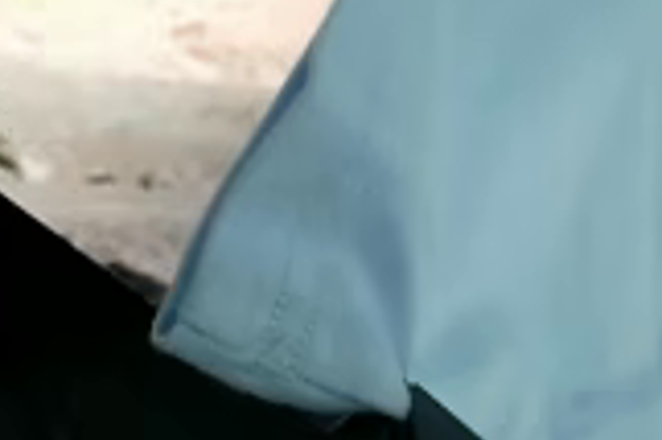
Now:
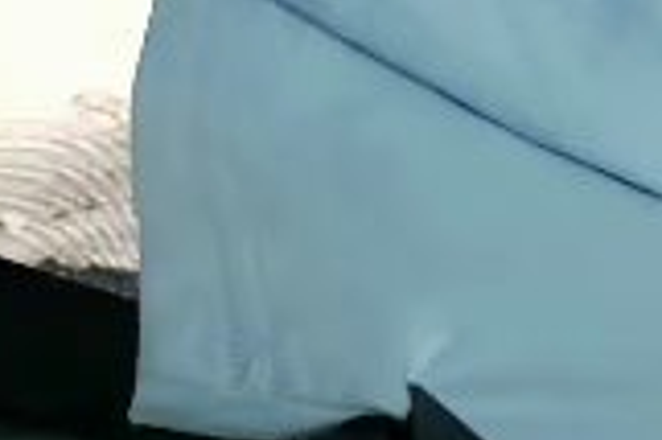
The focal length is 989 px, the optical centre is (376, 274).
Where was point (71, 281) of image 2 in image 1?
[78, 258]
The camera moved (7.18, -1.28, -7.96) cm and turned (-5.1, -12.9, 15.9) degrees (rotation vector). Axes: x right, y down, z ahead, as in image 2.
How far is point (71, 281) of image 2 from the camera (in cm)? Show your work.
Match in image 1: (78, 258)
Lens distortion: small
Without the rotation = (78, 258) rotated by (5.1, 12.9, -15.9) degrees = (301, 222)
Parallax in x = 301 - 71 = 230 px
Pixels from centre = 301 - 376 = -75 px
Depth = (focal length * move right - pixels from centre * move ahead) / parallax = (989 * 7.18 - (-75) * (-7.96)) / 230 = (7101.02 - 597) / 230 = 6504.02 / 230 = 28.3 cm
